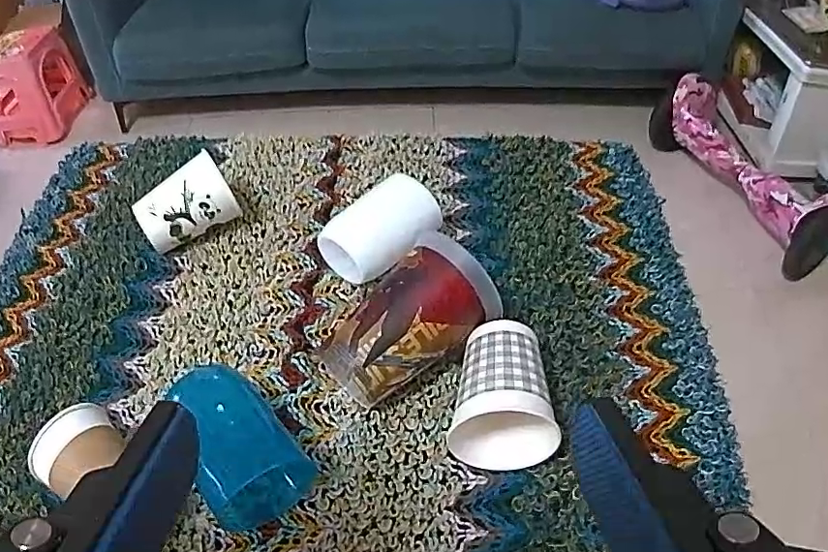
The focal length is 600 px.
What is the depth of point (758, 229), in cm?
139.9
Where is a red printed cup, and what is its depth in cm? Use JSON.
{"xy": [408, 322], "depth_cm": 38.5}
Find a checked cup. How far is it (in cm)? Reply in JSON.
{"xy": [505, 389], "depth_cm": 34.8}
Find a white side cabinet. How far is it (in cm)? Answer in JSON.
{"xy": [824, 99], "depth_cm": 127.7}
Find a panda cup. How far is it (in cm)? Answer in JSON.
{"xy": [185, 212], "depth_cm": 49.2}
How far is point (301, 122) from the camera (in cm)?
169.1
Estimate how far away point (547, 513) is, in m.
0.351
